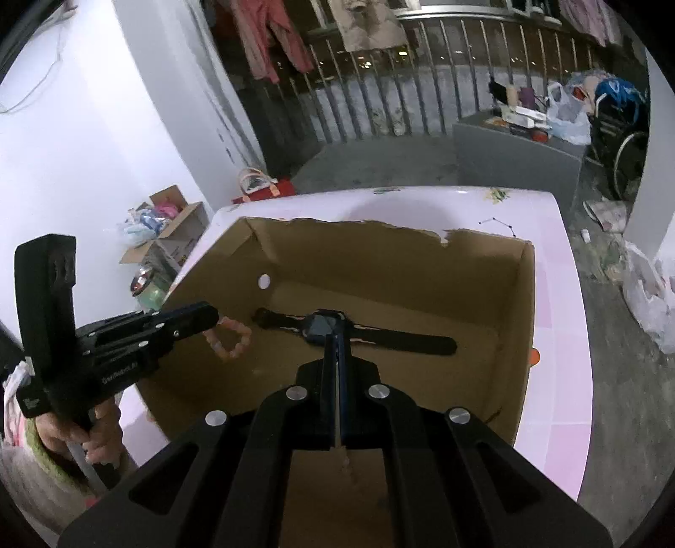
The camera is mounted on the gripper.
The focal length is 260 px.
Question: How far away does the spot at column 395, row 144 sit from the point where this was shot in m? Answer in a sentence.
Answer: The depth of the spot at column 395, row 144 is 1.77 m.

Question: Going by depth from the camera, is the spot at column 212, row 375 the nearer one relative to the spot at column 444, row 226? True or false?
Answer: true

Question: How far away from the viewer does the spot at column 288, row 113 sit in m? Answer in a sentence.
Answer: From the lens, the spot at column 288, row 113 is about 2.00 m away.

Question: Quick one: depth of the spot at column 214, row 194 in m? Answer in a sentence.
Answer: Looking through the camera, the spot at column 214, row 194 is about 1.18 m away.

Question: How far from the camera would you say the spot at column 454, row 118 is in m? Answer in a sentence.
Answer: Seen from the camera, the spot at column 454, row 118 lies at a depth of 1.58 m.

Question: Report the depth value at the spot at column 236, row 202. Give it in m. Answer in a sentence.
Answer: The camera sees the spot at column 236, row 202 at a depth of 1.25 m.

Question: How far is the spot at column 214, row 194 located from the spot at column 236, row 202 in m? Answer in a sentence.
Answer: The spot at column 214, row 194 and the spot at column 236, row 202 are 0.12 m apart.

